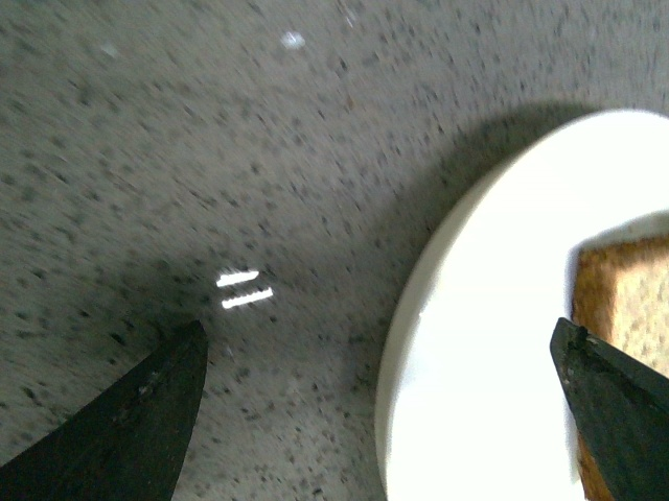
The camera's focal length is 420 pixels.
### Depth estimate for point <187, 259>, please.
100 millimeters.

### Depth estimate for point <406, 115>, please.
119 millimeters.

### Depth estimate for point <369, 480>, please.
132 millimeters.

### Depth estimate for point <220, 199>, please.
101 millimeters.

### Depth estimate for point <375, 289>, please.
123 millimeters.

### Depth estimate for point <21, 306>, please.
88 millimeters.

